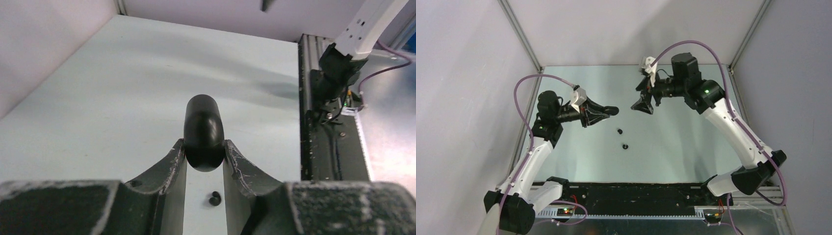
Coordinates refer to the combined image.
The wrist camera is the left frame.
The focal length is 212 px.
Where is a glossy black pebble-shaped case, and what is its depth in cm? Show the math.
Position in the image: (203, 130)
Edges: (183, 133), (223, 132)
Size in pixels = sqrt((223 - 183)**2 + (133 - 132)**2) = 40 px
Physical size ~ 2.4 cm
Depth = focal length * physical size / size in pixels = 212 * 2.4 / 40 = 12.7 cm
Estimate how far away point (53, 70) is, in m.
0.624
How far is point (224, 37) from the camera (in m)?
0.759
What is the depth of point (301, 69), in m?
0.668
